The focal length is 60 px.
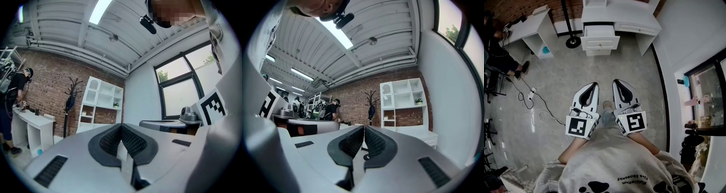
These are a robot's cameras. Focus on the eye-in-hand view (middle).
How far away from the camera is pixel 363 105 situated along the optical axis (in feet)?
6.297

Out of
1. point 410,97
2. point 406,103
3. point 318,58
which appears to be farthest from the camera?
point 318,58

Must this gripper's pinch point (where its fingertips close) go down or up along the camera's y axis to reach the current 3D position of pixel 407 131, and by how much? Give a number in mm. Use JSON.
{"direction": "down", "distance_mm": 698}

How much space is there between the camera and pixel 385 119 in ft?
4.065

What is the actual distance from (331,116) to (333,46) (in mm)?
2170

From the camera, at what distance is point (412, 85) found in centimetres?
125.3

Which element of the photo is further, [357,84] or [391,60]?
[357,84]

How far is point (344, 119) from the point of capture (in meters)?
2.159

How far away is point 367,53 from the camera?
1.640m

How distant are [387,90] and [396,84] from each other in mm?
331

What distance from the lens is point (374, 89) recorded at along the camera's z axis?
74.55 inches

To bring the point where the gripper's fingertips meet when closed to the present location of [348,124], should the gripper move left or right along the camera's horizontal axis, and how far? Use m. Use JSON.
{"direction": "left", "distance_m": 0.517}

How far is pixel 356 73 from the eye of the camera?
6.923ft

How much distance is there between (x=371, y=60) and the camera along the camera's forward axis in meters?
1.918

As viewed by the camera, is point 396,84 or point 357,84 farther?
point 357,84

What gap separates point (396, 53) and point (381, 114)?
2032 millimetres

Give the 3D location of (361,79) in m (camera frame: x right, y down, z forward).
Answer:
(-0.103, -0.714, 2.310)

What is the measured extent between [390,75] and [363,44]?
129.9cm

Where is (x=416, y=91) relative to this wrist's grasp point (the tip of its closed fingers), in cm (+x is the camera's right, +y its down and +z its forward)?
(118.2, -15.9, 89.4)

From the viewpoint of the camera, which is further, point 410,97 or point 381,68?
point 381,68

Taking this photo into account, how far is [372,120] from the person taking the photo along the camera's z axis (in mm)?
1624

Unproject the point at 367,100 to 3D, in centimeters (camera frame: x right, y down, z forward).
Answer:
(14.3, 13.0, 188.7)

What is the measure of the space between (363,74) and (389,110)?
5.052 ft

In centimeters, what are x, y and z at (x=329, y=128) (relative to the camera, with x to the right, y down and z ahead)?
(-7.2, 6.8, 10.0)

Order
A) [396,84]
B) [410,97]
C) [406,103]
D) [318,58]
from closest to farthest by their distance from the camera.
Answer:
[410,97] → [406,103] → [396,84] → [318,58]

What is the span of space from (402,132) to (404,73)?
1657mm

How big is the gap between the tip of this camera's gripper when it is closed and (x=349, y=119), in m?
2.182
